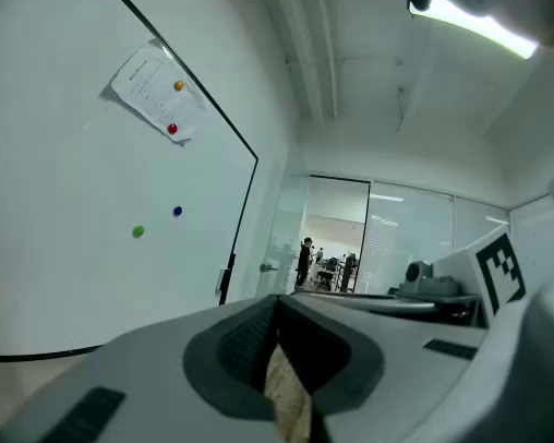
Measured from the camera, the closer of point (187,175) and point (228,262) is point (187,175).
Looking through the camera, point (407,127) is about 2.10 meters away.
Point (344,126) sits 2.45 meters from the camera.
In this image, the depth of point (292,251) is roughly 2.05 meters.
